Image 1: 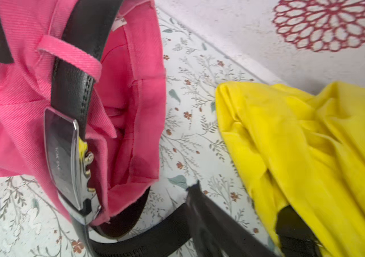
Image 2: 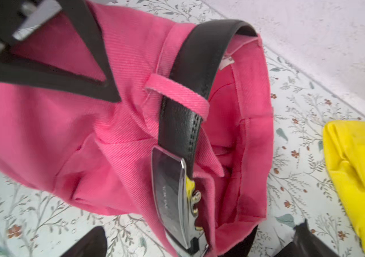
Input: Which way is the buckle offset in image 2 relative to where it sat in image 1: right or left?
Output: Right.
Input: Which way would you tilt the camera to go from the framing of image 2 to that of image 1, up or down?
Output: Down.
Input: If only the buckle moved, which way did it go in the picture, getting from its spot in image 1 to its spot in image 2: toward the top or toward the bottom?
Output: Toward the bottom.
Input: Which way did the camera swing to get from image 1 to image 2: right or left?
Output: Left.
